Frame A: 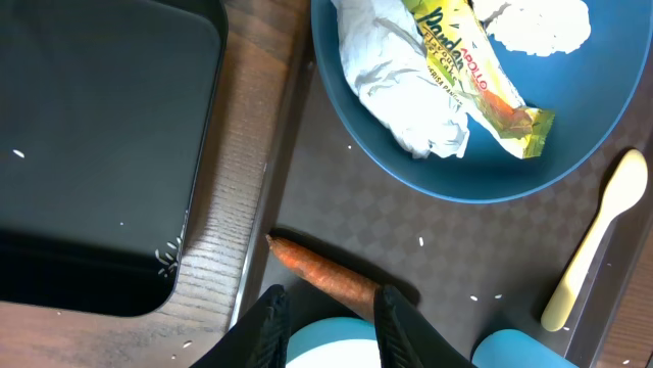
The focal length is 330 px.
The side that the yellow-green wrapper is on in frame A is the right.
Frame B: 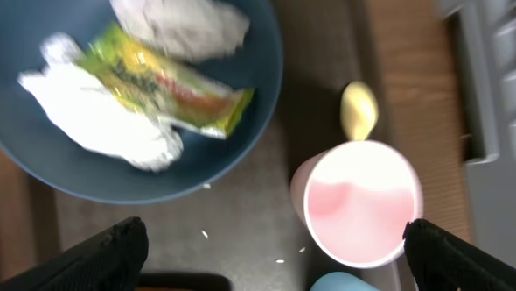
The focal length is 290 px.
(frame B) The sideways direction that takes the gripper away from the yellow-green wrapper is right.
